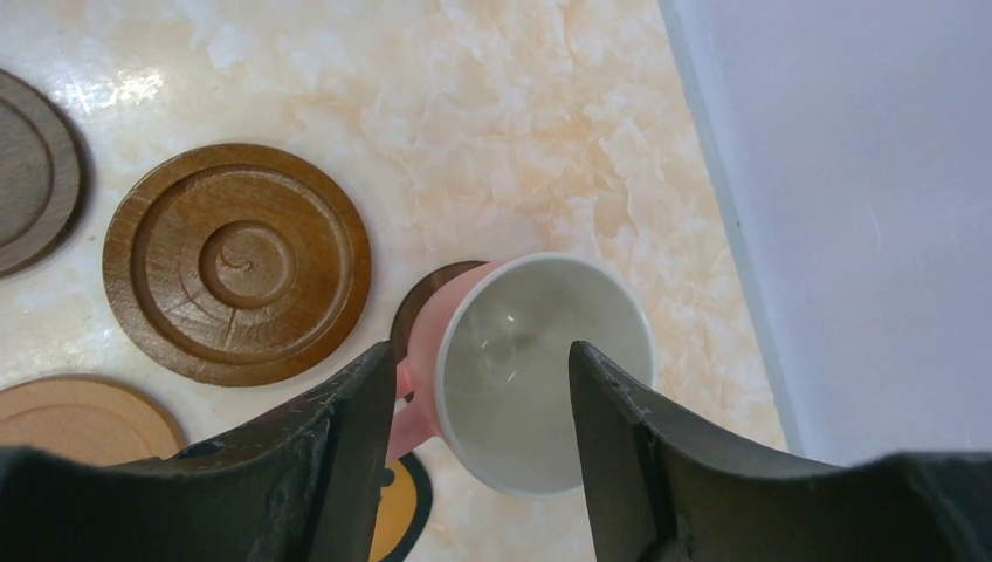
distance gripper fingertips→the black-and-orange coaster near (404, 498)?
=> 145 millimeters
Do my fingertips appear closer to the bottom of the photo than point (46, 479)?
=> No
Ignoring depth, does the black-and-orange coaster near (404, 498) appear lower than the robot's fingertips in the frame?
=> Yes
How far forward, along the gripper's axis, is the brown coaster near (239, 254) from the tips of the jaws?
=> 78 millimeters
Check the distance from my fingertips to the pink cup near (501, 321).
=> 107 millimeters
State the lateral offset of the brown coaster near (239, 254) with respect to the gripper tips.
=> Left: 113 millimeters
